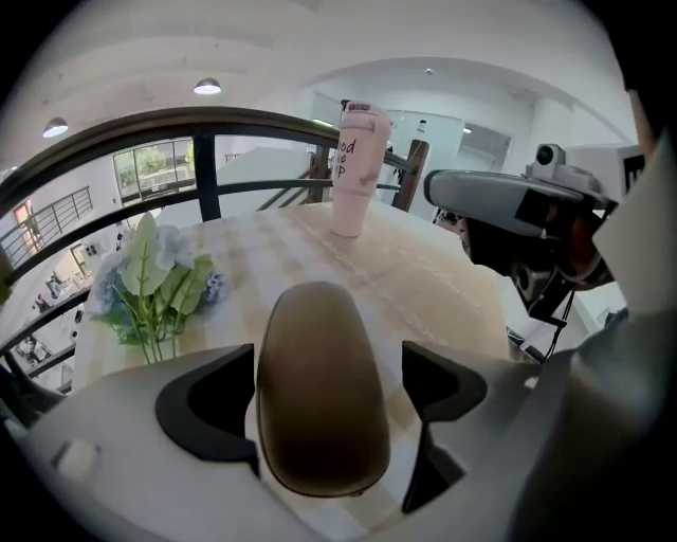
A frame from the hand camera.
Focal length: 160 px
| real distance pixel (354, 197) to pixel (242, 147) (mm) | 5754 |
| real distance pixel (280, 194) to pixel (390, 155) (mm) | 1625 |
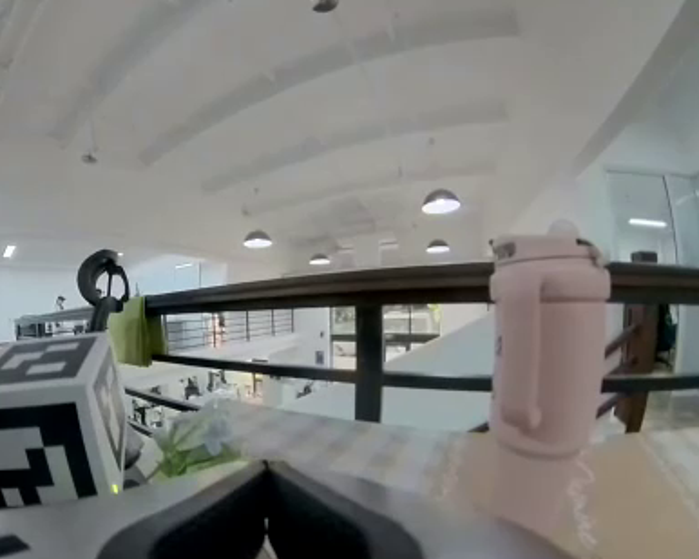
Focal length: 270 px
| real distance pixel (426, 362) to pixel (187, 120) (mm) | 4375 |
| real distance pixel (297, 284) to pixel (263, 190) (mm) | 5594 |
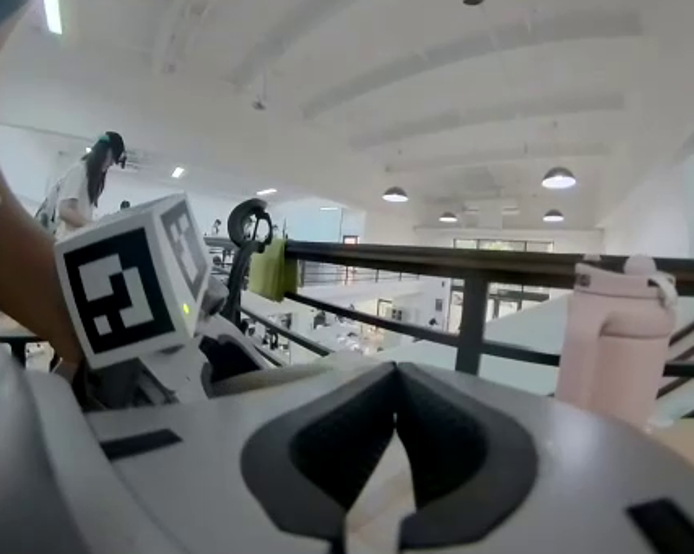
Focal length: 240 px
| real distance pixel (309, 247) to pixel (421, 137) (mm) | 4740 |
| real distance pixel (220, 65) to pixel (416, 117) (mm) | 3615 |
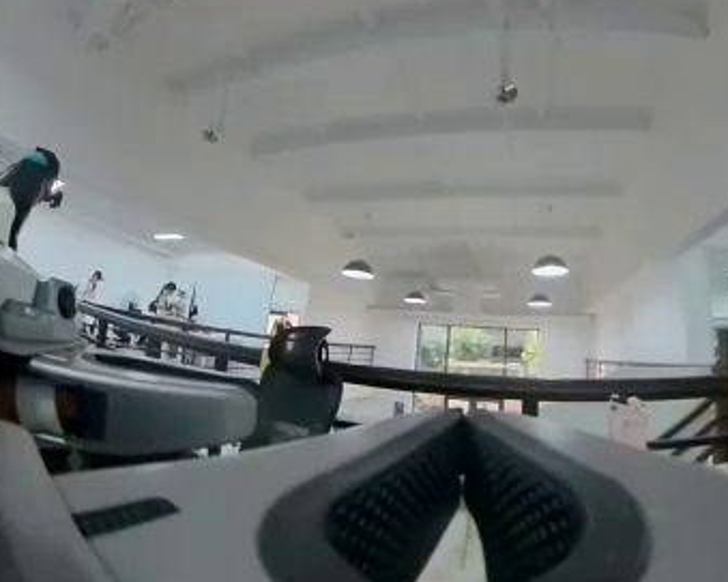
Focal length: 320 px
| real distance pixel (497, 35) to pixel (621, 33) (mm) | 1090 |
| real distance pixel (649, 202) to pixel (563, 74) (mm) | 2036 |
